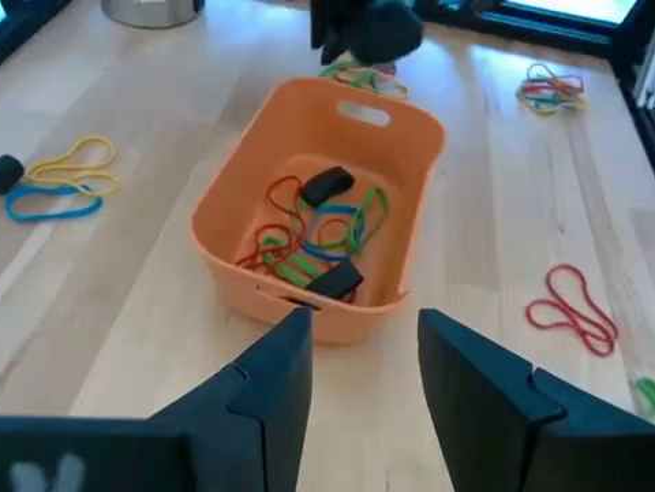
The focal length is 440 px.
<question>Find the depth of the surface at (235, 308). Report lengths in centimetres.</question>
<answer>31.0</answer>
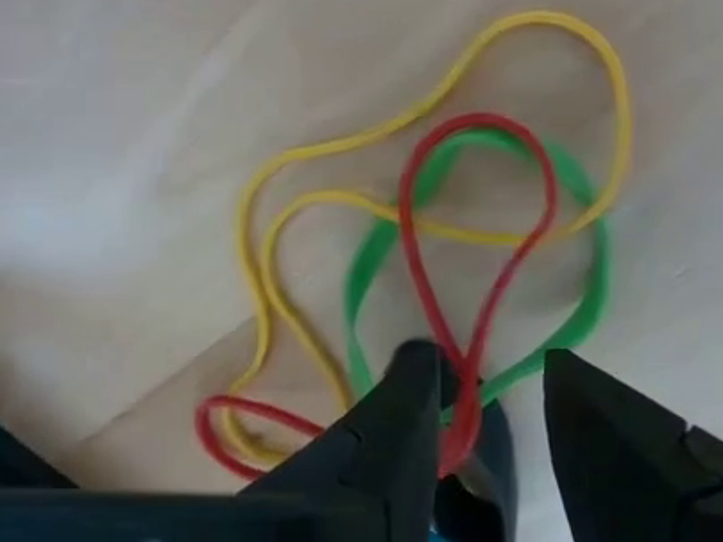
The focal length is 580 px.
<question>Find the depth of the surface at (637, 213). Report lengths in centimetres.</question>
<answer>10.9</answer>
